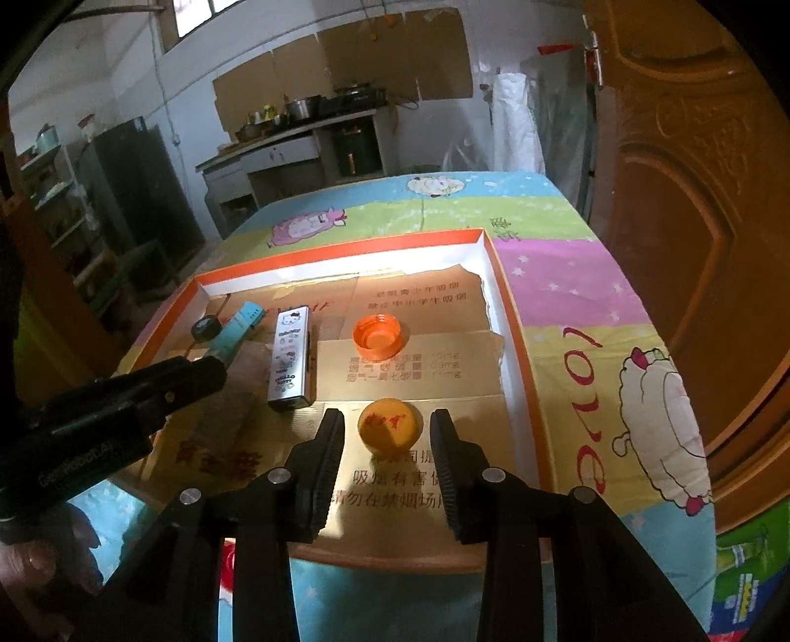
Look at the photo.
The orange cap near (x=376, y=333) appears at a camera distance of 19.3 cm.
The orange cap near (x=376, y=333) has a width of 3.0 cm.
